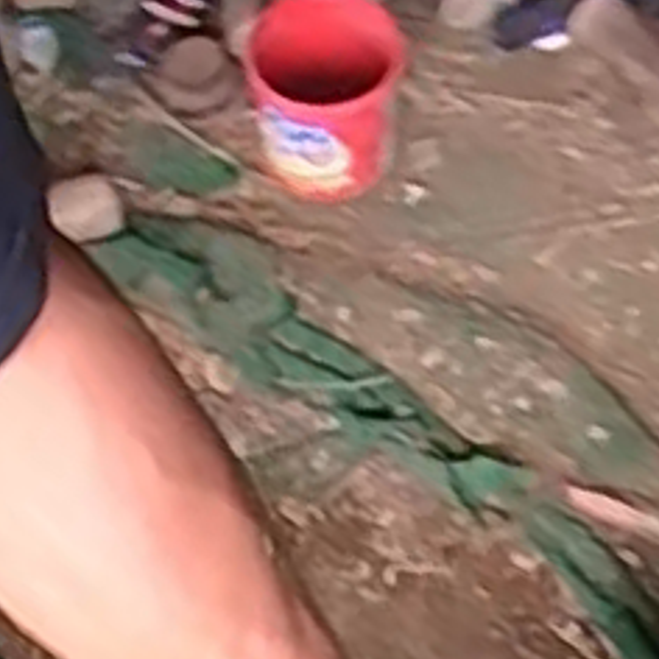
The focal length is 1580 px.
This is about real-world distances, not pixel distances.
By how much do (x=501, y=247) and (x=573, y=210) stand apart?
0.271ft

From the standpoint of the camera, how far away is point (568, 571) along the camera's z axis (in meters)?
1.26

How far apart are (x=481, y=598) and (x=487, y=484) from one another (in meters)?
0.10

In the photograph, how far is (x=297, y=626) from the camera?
47.1cm

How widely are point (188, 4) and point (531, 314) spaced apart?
0.50 m

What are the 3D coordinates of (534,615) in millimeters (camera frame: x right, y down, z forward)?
(160, 222, 1244)

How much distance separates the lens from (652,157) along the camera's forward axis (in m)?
1.52

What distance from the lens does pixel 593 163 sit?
1.54 meters

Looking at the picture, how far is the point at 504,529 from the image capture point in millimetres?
1279

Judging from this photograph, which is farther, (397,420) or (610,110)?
(610,110)

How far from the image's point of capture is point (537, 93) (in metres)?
1.59

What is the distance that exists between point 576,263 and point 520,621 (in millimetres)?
369

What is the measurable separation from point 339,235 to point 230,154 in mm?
148

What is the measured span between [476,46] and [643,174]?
0.765 ft

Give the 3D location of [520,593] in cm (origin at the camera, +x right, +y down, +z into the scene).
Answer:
(15.0, 20.6, 125.6)

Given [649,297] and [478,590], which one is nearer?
[478,590]

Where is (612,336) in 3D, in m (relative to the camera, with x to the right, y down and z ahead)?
(0.253, 0.006, 1.408)

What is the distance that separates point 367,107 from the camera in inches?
55.07

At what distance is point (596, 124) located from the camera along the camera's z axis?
156.3 centimetres

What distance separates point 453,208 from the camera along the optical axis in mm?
1510
